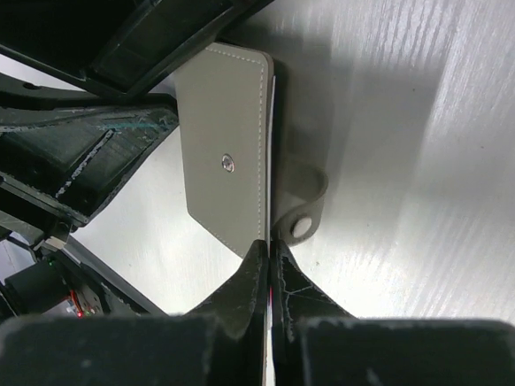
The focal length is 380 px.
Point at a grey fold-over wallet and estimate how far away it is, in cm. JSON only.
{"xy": [224, 80], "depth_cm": 15.5}
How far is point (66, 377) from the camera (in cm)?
3.1
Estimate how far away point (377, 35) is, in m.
0.136
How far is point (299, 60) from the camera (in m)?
0.160
